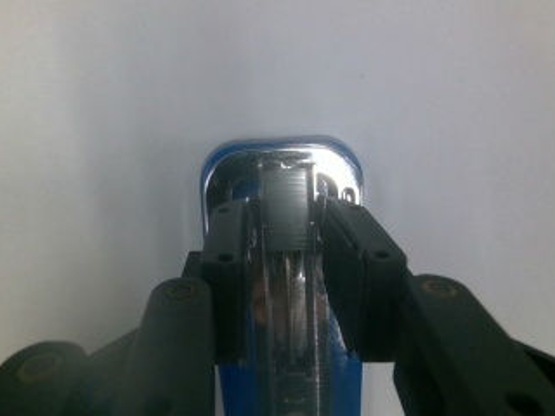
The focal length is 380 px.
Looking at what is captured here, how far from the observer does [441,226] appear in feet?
0.475

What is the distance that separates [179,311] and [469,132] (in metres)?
0.125

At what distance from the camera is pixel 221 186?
4.95 inches

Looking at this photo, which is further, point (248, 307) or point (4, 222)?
point (4, 222)

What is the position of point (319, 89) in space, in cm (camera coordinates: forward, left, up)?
(13.8, -1.5, 4.3)

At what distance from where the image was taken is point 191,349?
54mm

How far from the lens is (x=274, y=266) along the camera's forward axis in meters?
0.093

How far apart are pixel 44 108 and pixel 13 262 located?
0.061 metres

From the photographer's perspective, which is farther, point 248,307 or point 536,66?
point 536,66

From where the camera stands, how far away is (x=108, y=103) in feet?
0.444

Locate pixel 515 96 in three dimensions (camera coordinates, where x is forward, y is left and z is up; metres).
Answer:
(0.141, -0.085, 0.040)

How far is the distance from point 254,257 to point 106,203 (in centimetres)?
7.6

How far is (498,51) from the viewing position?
0.456 feet

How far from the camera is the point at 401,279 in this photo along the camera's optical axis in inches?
2.85

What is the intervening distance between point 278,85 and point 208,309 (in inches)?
3.81

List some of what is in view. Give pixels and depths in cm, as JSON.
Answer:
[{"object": "stapler", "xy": [285, 170], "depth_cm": 9.4}]

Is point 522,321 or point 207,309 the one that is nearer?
point 207,309

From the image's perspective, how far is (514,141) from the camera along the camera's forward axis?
142 mm
